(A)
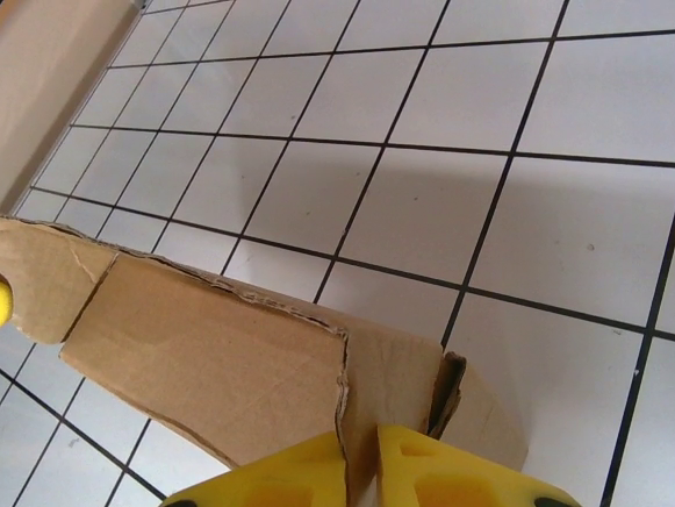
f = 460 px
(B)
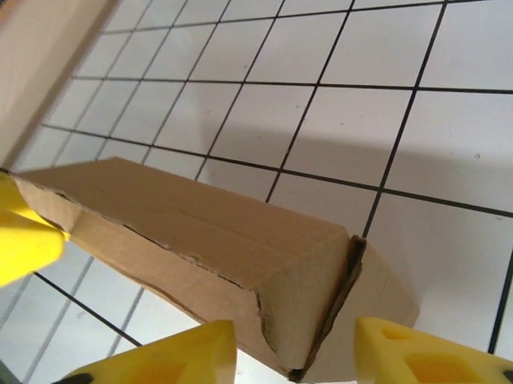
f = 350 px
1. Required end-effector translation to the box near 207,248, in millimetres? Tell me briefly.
The box near 207,248 is 25 mm left, 16 mm up and 17 mm forward.
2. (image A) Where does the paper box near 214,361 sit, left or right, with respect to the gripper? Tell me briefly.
The paper box near 214,361? left.
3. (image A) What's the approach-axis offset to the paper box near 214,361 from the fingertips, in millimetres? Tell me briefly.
Something like 44 mm.
